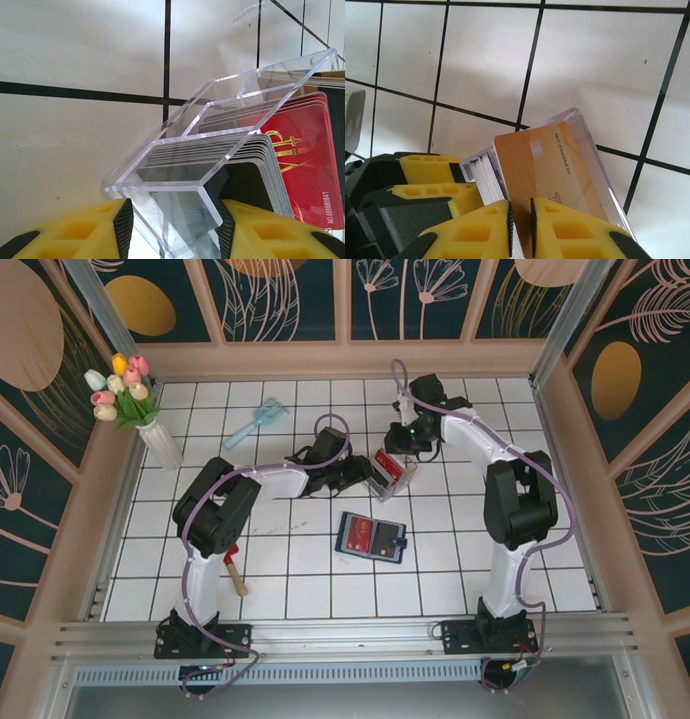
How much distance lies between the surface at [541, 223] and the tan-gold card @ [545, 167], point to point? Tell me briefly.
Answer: Just about 4.2 cm.
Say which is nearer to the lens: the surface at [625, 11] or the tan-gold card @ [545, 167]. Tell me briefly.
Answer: The tan-gold card @ [545, 167] is nearer.
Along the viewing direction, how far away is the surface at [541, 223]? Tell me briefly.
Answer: 6.8 cm or so.
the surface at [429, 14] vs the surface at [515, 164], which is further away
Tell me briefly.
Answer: That's the surface at [429, 14].
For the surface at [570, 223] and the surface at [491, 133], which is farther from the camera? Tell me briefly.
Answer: The surface at [491, 133] sits farther back.
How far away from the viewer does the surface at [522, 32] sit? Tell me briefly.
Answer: I'd say 18.0 cm.
